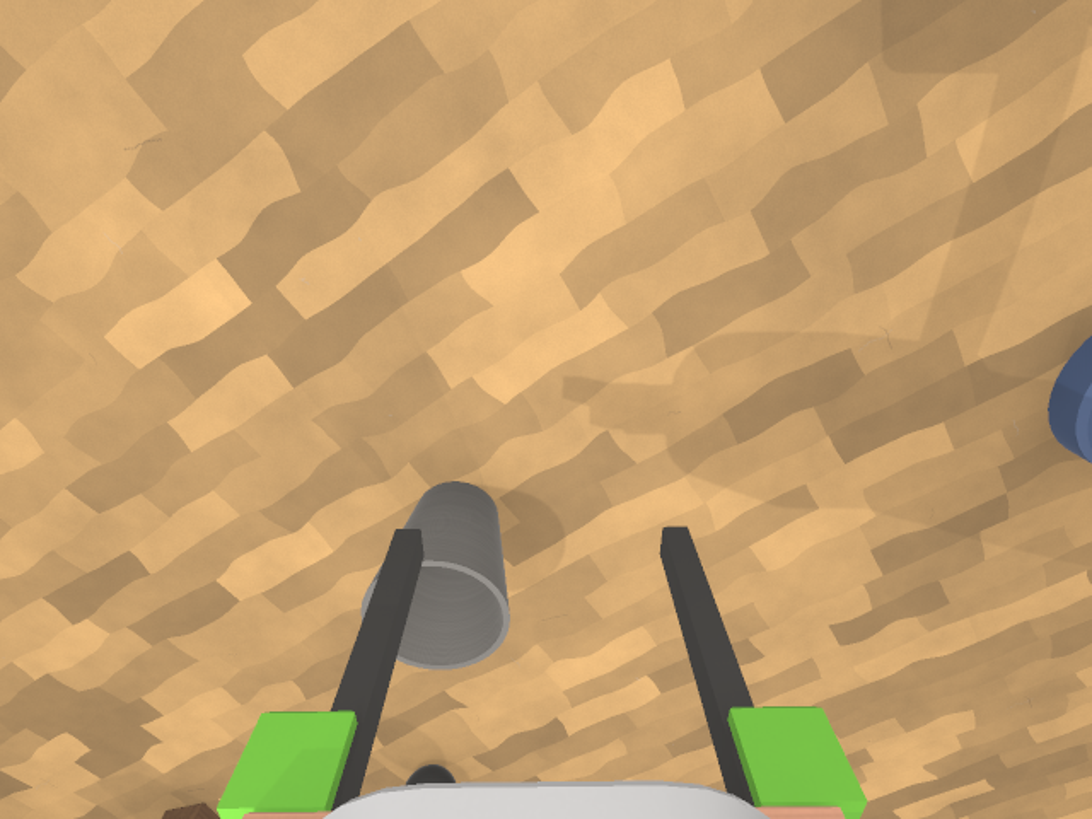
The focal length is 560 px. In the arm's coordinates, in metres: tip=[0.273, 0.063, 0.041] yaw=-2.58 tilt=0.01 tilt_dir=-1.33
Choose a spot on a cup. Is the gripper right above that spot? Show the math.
Cup: pixel (451, 598)
Where the gripper would land: (539, 362)
Offset right in the picture ~ -0.048 m
Offset up in the picture ~ -0.118 m
Picture right, in the arm's axes = (cos(yaw), sin(yaw)) = (cos(-2.58), sin(-2.58)) = (-0.846, -0.533)
Picture up, in the arm's axes = (-sin(yaw), cos(yaw)) = (0.533, -0.846)
Move = offset right * picture right + offset up * picture up = -0.048 * (-0.846, -0.533) + (-0.118) * (0.533, -0.846) = (-0.022, 0.125) m
Goal = tip + move = (0.273, 0.063) + (-0.022, 0.125) = (0.251, 0.188) m
Length of the move = sqrt((-0.022)**2 + 0.125**2) = 0.127 m
Lined up (within 0.02 m)? 0.127 >= 0.02, so no
